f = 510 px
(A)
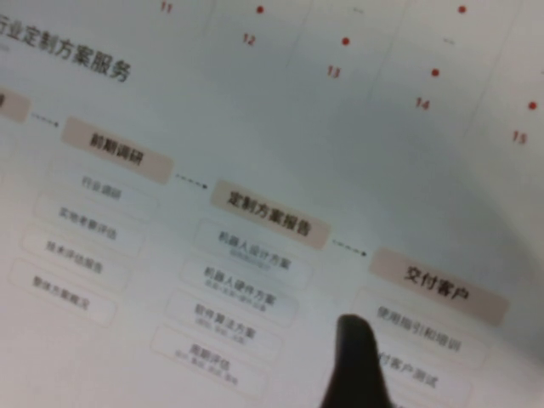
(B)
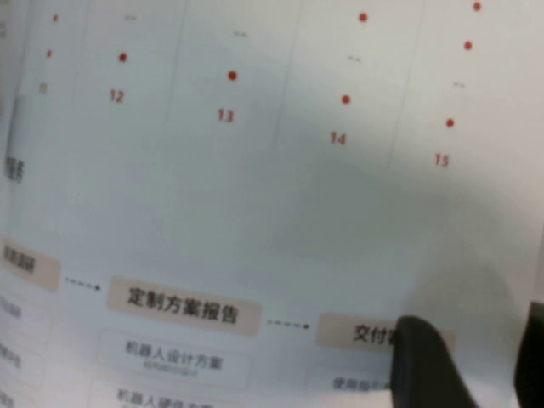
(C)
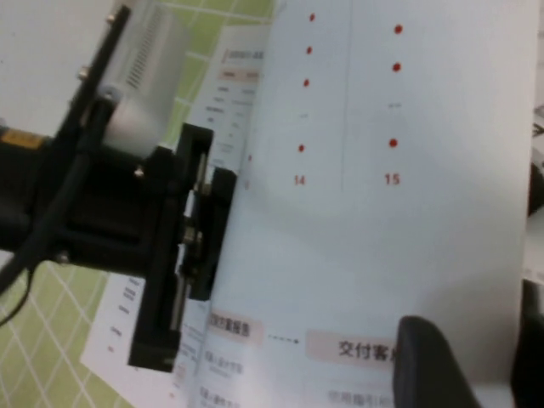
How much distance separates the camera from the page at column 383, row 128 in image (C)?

The depth is 5.2 inches.

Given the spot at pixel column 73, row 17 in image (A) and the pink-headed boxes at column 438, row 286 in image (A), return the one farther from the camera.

The spot at pixel column 73, row 17 in image (A) sits farther back.

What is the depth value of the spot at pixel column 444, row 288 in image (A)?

Estimated at 5.4 inches.

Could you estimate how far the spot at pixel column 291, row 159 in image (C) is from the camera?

Approximately 5.6 inches.

